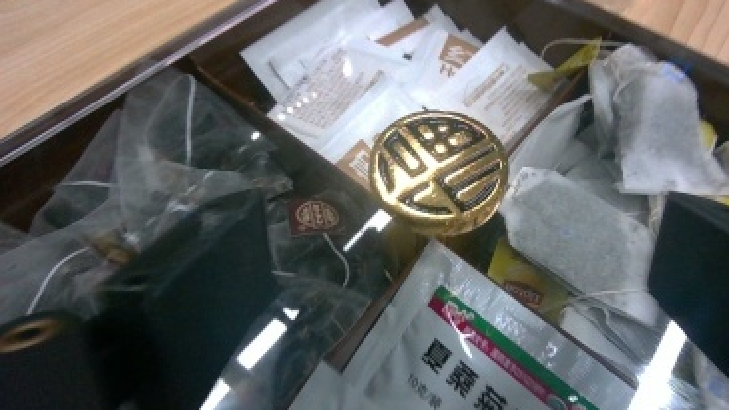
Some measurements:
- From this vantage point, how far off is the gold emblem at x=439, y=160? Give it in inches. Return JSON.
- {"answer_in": 4.0}
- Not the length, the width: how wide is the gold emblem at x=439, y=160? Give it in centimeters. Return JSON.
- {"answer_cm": 3.1}
